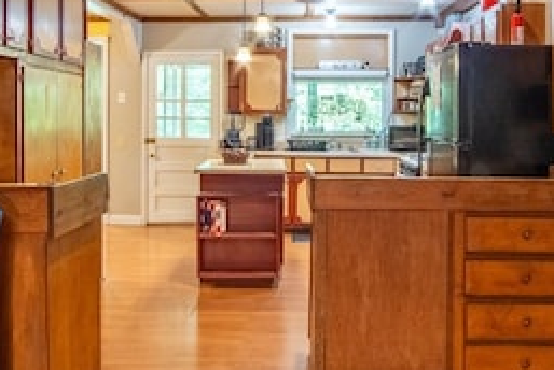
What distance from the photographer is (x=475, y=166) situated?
3.32m

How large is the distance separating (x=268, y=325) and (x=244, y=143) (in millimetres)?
3331

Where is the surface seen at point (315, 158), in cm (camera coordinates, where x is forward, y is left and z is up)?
(690, -42, 32)

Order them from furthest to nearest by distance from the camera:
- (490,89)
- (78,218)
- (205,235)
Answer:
(205,235) → (490,89) → (78,218)

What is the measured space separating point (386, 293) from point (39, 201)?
1496 millimetres

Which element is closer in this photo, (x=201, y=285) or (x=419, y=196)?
(x=419, y=196)

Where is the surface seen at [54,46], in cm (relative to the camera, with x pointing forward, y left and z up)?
(369, 130, 83)

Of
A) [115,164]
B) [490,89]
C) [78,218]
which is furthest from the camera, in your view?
[115,164]

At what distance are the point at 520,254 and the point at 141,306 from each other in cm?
256

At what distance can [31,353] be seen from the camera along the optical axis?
2.33 metres

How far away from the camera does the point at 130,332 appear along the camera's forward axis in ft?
12.7

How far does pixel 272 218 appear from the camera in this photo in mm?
4936

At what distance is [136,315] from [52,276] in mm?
1909

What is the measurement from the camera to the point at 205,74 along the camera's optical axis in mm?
7344

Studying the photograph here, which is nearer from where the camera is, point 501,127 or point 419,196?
point 419,196

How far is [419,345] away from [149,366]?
1.37m

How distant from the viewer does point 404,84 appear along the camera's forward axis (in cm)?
738

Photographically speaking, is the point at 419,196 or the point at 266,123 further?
the point at 266,123

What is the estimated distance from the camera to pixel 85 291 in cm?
268

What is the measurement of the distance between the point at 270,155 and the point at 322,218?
161 inches

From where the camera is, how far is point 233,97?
7392mm

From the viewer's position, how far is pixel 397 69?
7.44 metres

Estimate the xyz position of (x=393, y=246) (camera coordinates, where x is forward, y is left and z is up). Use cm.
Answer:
(283, -51, -26)
